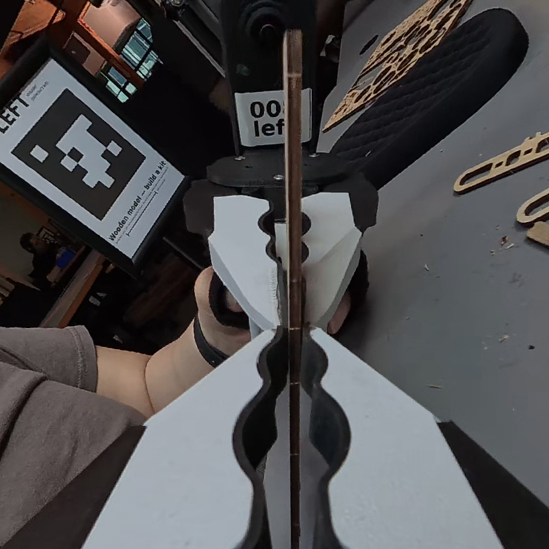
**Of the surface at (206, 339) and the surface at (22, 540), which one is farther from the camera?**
surface at (206, 339)

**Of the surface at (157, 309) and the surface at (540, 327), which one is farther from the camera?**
surface at (157, 309)

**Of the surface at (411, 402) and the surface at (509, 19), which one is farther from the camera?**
surface at (509, 19)

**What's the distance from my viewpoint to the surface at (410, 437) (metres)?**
0.086

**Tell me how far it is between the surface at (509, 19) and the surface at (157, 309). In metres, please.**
3.776

